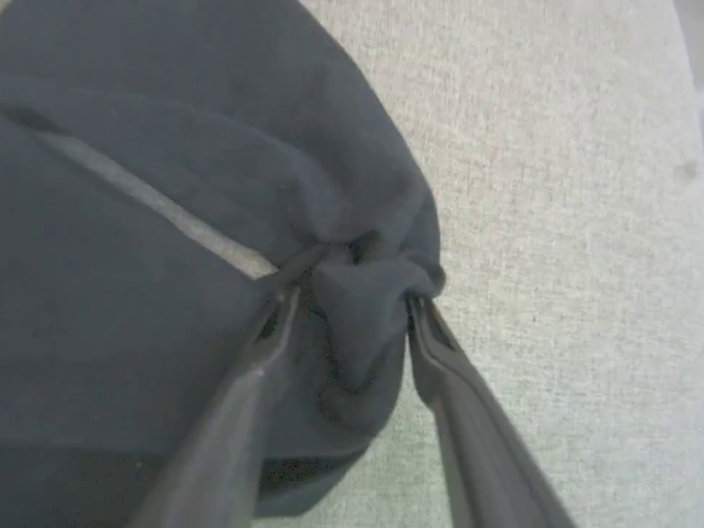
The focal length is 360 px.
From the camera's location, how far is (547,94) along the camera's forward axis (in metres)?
0.174

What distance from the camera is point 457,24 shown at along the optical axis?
0.167 m

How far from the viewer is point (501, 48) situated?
172 millimetres

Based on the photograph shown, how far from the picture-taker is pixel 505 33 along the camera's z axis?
0.175m

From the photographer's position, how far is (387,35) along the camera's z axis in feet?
0.505
